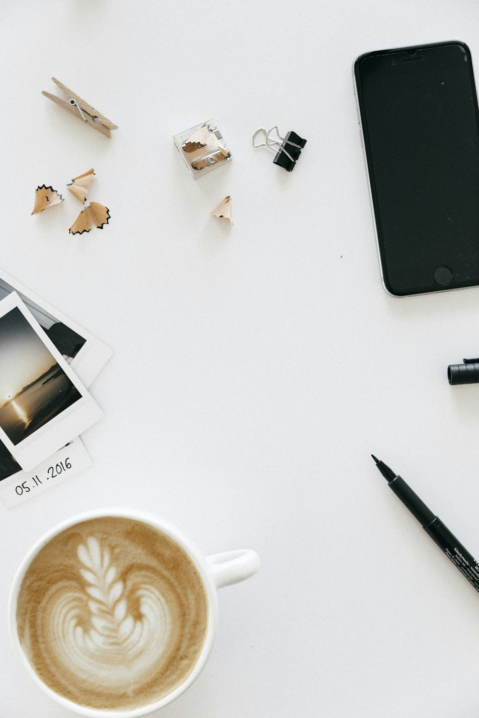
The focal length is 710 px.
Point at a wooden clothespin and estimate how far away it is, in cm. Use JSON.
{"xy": [81, 109], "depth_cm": 37.9}
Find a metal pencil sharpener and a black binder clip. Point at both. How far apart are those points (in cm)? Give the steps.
Metal pencil sharpener: pixel (202, 148), depth ≈ 38.2 cm
Black binder clip: pixel (280, 147), depth ≈ 38.7 cm
Offset across the image ≈ 4.3 cm
Depth offset = 38.7 − 38.2 = 0.5 cm
Distance = √(offset across the image² + depth offset²) = √(4.3² + 0.5²) = 4.3 cm
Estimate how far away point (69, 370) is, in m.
0.394
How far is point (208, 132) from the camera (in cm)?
38.0
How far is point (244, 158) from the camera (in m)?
0.392
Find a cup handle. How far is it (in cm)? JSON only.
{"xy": [233, 566], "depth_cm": 35.1}
